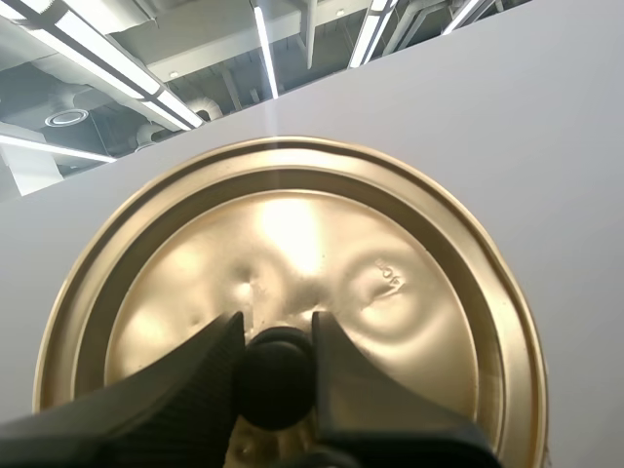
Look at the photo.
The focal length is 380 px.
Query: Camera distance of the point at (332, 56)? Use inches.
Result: It's about 85.5 inches away.
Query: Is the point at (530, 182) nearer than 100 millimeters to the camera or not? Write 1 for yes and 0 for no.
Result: 0
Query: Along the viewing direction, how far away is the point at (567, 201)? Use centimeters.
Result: Approximately 33.3 centimeters.
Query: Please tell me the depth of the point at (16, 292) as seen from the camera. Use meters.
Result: Its depth is about 0.318 meters.
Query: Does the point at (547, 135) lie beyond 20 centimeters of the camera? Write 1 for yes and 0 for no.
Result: 1
